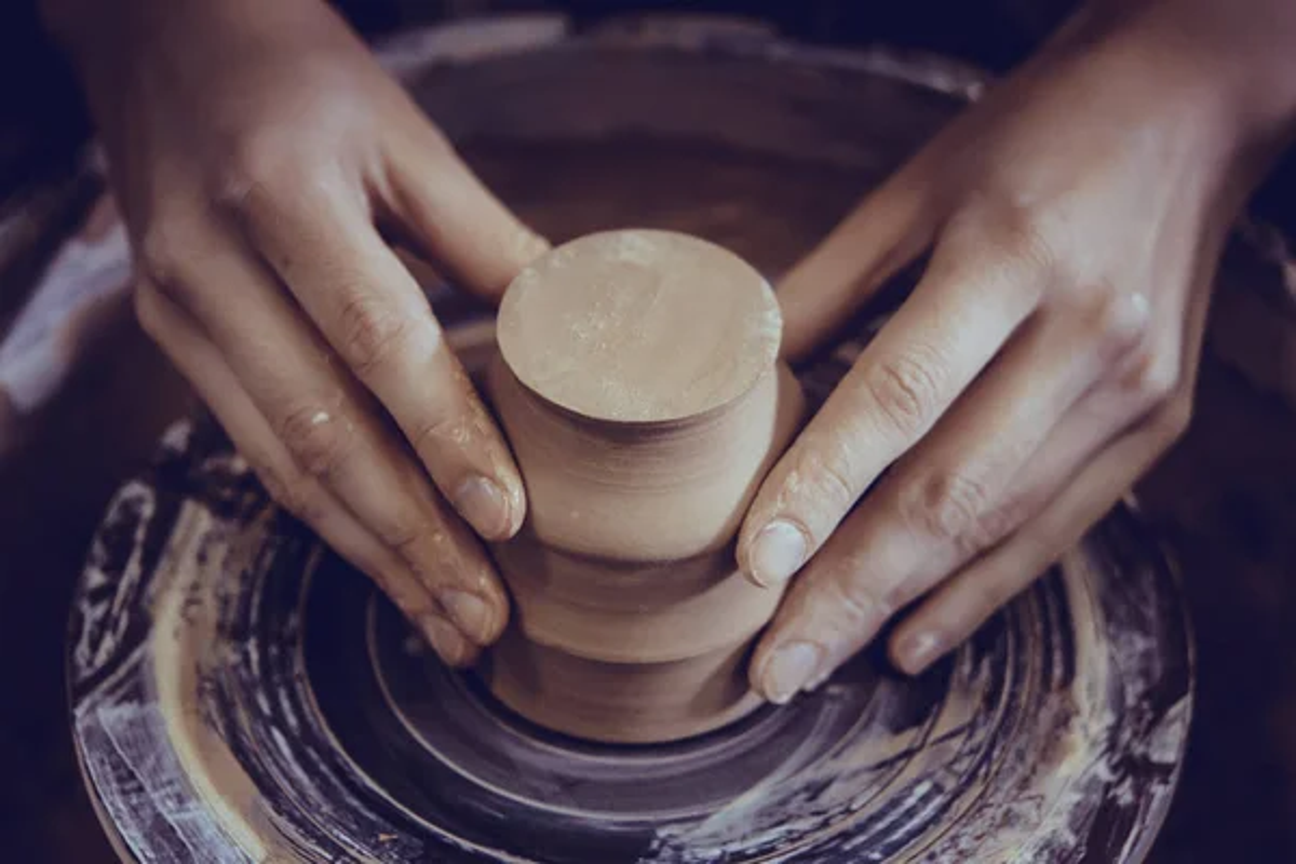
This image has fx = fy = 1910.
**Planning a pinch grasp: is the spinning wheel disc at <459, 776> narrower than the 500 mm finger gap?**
Yes

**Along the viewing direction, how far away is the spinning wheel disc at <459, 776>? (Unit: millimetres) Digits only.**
446

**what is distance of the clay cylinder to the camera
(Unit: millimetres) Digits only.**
400

